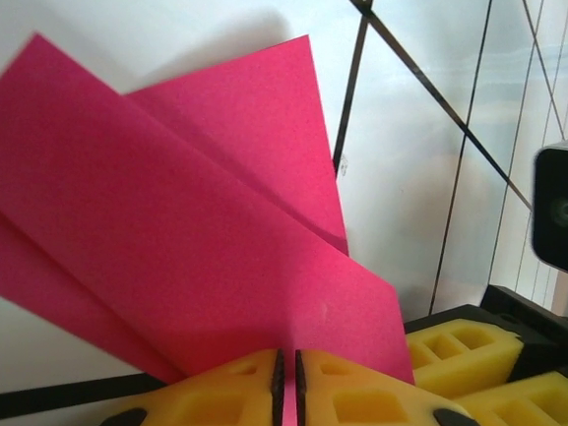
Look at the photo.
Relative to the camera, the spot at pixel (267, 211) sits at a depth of 3.4 inches.
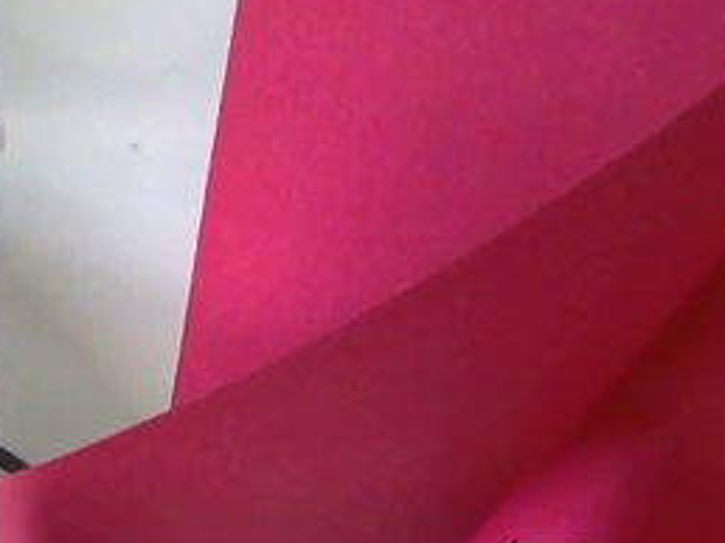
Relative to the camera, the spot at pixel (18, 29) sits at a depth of 6.7 inches.
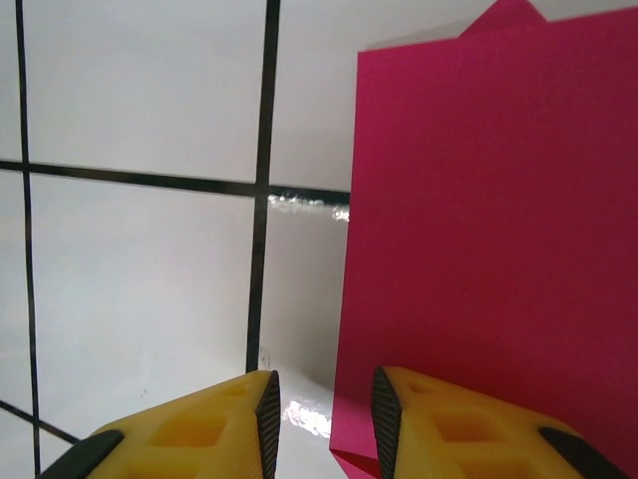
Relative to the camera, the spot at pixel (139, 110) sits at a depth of 4.5 inches.
